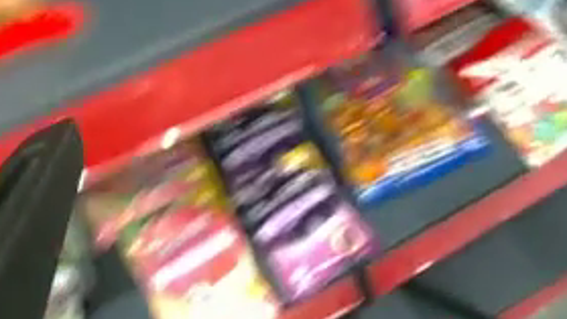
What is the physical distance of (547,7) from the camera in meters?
0.82

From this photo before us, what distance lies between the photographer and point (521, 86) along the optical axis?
77.8cm

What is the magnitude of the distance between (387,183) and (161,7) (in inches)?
16.61

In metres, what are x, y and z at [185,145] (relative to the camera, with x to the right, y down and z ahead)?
(-0.114, -0.015, 0.784)

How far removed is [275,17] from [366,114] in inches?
16.77

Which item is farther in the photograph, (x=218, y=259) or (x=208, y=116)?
(x=218, y=259)

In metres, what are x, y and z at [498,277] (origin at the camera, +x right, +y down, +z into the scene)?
(0.362, 0.199, 1.108)

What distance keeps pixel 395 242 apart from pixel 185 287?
22.8 cm

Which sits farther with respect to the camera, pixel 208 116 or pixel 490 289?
pixel 490 289

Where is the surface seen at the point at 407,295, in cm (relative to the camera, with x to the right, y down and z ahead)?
(20.6, 22.7, 109.6)

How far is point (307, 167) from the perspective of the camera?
2.477 ft

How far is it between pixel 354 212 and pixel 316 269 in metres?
0.08

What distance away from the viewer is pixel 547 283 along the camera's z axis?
1100mm

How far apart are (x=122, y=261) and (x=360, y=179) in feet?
0.90

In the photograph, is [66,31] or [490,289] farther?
[490,289]

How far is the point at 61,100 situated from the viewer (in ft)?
1.08

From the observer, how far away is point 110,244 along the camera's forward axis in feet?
2.44

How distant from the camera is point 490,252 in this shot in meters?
1.13

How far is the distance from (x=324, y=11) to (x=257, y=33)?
0.04m

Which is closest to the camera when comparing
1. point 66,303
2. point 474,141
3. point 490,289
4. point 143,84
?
point 143,84

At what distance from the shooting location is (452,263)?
3.678ft

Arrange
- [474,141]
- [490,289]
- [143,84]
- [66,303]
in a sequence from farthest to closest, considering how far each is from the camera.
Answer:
[490,289] → [474,141] → [66,303] → [143,84]

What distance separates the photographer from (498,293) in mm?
1095
